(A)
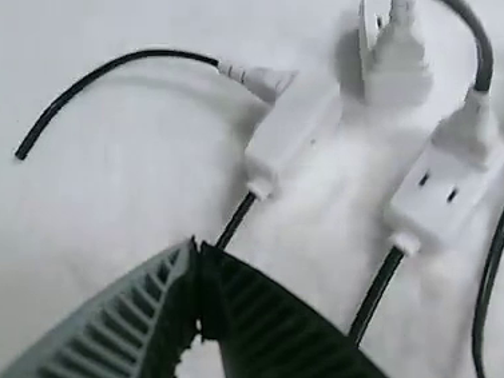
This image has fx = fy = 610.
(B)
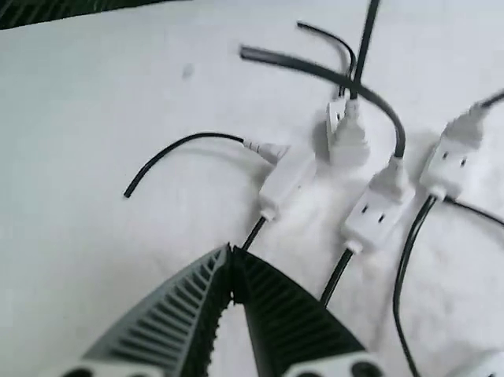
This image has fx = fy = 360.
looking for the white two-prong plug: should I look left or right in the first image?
right

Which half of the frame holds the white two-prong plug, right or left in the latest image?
right

